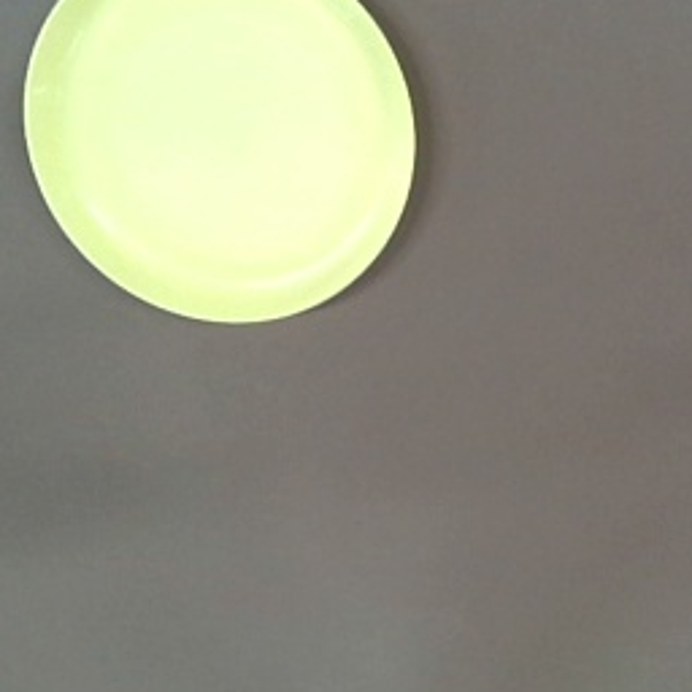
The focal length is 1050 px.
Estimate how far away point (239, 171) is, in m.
0.514
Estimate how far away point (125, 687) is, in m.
0.639
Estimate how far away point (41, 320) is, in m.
0.546
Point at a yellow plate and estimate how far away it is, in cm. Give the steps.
Location: (220, 122)
Edge pixels: (51, 212), (387, 44)
Size in the image = √((387 - 51)² + (212 - 44)²) = 376 px
Physical size ≈ 18.4 cm
Distance = focal length · physical size / size in the image = 1050 · 18.4 / 376 = 51.4 cm
